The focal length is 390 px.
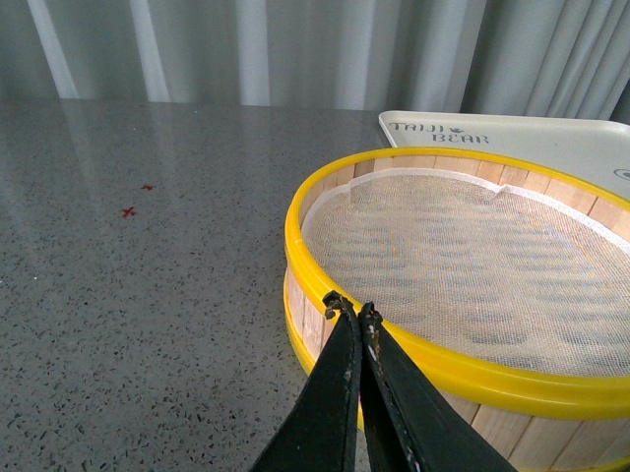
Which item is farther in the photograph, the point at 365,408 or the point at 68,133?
the point at 68,133

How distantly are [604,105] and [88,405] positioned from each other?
812 millimetres

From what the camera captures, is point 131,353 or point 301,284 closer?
point 301,284

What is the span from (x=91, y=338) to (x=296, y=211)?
5.44 inches

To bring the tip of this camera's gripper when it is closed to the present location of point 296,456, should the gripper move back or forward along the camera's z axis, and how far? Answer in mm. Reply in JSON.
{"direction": "back", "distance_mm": 44}

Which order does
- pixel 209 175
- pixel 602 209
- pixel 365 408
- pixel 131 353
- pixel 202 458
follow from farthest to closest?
pixel 209 175, pixel 602 209, pixel 131 353, pixel 202 458, pixel 365 408

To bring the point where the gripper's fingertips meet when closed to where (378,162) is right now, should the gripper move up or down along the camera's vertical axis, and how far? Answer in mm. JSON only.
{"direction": "up", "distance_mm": 83}

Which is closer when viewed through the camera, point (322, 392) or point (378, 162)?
point (322, 392)

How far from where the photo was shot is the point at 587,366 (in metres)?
0.188

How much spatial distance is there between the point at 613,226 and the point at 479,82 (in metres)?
0.475

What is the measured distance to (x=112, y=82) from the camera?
623 mm

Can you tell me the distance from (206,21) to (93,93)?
217 millimetres

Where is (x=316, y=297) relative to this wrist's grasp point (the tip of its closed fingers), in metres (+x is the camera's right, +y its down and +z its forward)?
(-0.008, 0.003, 0.072)

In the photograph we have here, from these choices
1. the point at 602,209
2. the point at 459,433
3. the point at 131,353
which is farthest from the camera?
the point at 602,209

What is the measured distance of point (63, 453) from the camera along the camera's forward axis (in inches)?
6.69

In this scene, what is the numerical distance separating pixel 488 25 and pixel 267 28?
33.8 cm

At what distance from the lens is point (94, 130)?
1.682ft

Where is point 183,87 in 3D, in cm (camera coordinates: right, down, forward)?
(-20.7, -24.5, 61.8)

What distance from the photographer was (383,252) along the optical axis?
0.849 ft

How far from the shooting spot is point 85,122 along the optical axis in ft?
1.763

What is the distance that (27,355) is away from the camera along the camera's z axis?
211 millimetres

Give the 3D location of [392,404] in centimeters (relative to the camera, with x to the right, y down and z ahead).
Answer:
(1.4, 2.9, 6.9)

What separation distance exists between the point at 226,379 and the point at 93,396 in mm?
65

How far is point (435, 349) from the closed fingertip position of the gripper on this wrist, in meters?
0.057

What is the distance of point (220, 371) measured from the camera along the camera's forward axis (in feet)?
0.686

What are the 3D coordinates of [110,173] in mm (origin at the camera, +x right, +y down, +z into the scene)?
(-211, -71, 404)

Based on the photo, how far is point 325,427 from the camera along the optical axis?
0.062 m
